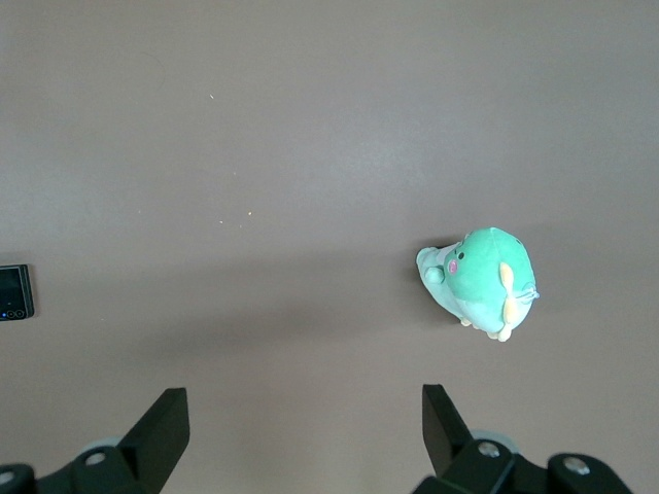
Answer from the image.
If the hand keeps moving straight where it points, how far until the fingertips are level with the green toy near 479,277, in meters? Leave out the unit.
0.270
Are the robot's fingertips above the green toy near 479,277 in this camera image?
no
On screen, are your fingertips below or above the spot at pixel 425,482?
above
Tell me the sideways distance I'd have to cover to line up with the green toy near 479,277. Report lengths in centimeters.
right: 17.4
